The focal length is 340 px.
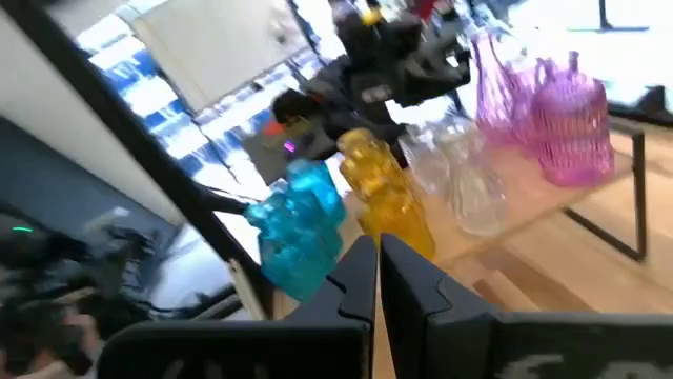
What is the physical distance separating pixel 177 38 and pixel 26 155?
4.526ft

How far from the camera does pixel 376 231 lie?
1.095ft

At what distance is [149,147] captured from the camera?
20.03 inches

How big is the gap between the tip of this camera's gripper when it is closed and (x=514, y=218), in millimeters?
297

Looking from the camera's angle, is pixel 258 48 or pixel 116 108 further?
pixel 258 48

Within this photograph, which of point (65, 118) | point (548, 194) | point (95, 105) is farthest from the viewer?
point (65, 118)

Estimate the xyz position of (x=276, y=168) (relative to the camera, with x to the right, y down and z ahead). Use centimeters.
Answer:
(-19.5, -6.4, 101.3)

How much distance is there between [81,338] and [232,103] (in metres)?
2.735

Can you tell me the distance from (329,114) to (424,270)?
82.1 centimetres

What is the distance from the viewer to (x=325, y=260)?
1.168 ft

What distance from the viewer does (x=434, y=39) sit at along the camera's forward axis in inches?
18.42

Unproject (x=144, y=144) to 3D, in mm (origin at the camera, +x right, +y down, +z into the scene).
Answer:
(-293, -68, 505)

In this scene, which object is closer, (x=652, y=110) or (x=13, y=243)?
(x=13, y=243)

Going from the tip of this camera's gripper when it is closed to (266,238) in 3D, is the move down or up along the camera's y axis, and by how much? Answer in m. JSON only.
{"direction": "down", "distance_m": 0.028}

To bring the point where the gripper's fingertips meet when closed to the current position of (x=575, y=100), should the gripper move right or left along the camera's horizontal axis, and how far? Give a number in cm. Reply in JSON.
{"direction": "right", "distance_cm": 20.5}

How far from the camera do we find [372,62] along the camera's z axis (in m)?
0.501

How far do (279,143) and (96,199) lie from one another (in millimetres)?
2350

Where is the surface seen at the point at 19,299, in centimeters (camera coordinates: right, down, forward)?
(-43.1, 14.5, 45.3)

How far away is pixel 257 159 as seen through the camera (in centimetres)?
116.7

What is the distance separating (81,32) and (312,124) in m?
2.663

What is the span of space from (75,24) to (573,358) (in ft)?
11.822

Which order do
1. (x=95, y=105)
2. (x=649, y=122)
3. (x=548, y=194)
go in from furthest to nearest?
(x=649, y=122)
(x=95, y=105)
(x=548, y=194)

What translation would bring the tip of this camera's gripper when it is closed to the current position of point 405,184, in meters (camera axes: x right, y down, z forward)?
(0.056, -0.025, 0.249)

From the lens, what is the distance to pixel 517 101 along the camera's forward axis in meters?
0.382

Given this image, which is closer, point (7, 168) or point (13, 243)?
point (13, 243)

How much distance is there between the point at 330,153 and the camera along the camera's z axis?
97.5cm

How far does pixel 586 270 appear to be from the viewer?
42.7 centimetres
